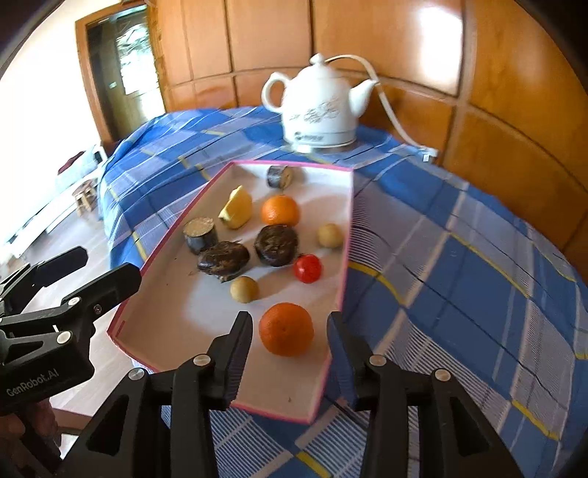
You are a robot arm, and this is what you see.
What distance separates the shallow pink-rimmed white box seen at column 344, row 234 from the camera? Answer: approximately 218 mm
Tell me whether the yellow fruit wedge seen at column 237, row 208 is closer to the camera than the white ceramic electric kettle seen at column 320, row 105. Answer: yep
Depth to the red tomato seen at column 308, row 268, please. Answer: approximately 193 mm
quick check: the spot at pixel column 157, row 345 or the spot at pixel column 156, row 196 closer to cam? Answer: the spot at pixel column 157, row 345
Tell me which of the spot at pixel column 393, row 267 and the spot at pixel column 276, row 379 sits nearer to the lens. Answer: the spot at pixel column 276, row 379
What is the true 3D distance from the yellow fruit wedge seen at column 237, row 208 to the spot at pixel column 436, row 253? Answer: approximately 241 mm
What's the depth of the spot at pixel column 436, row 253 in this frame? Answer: approximately 230 mm
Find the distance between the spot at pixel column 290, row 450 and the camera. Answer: approximately 118 mm
